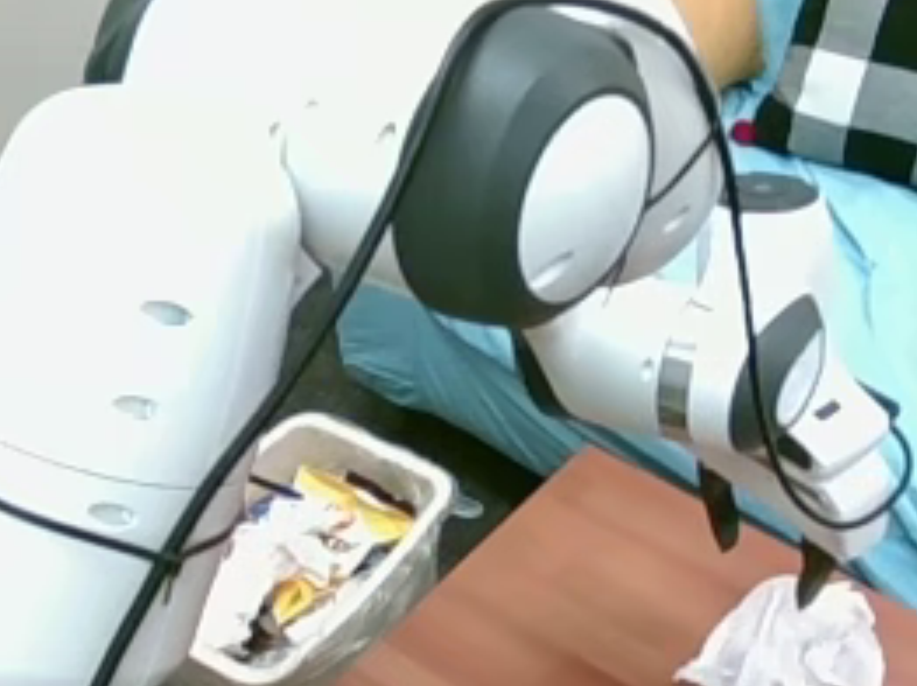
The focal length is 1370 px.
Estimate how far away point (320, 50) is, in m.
0.448
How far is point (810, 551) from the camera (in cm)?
98.9
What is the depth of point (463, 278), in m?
0.444
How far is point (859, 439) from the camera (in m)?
0.894
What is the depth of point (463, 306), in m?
0.460
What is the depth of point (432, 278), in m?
0.451
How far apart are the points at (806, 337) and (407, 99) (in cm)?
43.7
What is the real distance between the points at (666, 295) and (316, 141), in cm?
41.5
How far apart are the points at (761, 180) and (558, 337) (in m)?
0.166
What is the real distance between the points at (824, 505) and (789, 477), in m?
0.036
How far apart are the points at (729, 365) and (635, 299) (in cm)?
7.8
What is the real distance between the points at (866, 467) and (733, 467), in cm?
11.9
